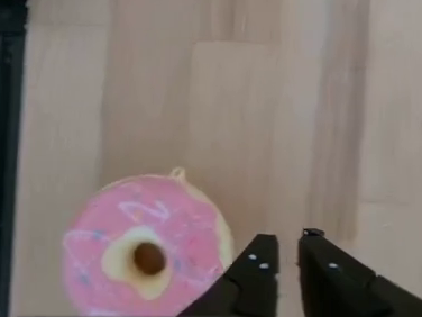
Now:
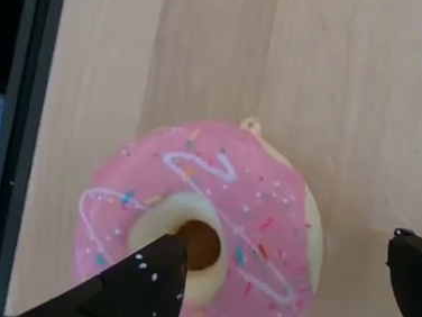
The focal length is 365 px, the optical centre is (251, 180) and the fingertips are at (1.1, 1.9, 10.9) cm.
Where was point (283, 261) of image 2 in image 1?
[205, 265]
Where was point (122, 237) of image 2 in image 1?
[98, 261]
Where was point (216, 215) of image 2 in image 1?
[159, 241]
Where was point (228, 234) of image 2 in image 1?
[169, 252]
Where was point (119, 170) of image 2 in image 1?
[89, 216]
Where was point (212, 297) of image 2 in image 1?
[163, 292]
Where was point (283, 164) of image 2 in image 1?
[200, 202]
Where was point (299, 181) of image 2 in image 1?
[212, 211]
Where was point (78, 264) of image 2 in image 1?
[67, 284]
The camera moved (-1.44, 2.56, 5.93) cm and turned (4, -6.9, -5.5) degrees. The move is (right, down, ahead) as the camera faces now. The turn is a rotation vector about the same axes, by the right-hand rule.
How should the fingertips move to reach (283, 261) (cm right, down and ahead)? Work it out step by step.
In image 1: (205, 265)
Lens distortion: small
Corrected for the turn = (205, 265) rotated by (-4, 6.9, 5.5) degrees = (239, 289)
Parallax in x = 239 - 283 = -44 px
Pixels from centre = 239 - 251 = -12 px
Depth = (focal length × move right - pixels from centre × move ahead) / parallax = (365 × (-1.44) - (-12) × 5.93) / (-44) = (-525.6 - (-71.16)) / (-44) = -454.44 / (-44) = 10.3 cm
Right of the camera = (x - centre x) × depth / focal length = (283 - 251) × 10.3 / 365 = 0.9 cm
Down from the camera = (y - centre y) × depth / focal length = (261 - 180) × 10.3 / 365 = 2.3 cm
Offset = (right, down, depth) - fingertips = (0.9, 2.3, 10.3) - (1.1, 1.9, 10.9) = (-0.2, 0.4, -0.6) cm
Between the fingers? yes
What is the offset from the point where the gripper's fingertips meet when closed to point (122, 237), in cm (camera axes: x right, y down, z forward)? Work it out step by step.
In image 1: (98, 261)
Lens distortion: small
Corrected for the turn = (98, 261) rotated by (-4, 6.9, 5.5) degrees = (137, 271)
Parallax in y = 271 - 237 = 34 px
Pixels from centre = 271 - 180 = 91 px
Depth = (focal length × move down - pixels from centre × move ahead) / parallax = (365 × 2.56 - 91 × 5.93) / 34 = (934.4 - 539.63) / 34 = 394.77 / 34 = 11.6 cm
Right of the camera = (x - centre x) × depth / focal length = (122 - 251) × 11.6 / 365 = -4.1 cm
Down from the camera = (y - centre y) × depth / focal length = (237 - 180) × 11.6 / 365 = 1.8 cm
Offset = (right, down, depth) - fingertips = (-4.1, 1.8, 11.6) - (1.1, 1.9, 10.9) = (-5.2, -0.1, 0.7) cm
Between the fingers? no
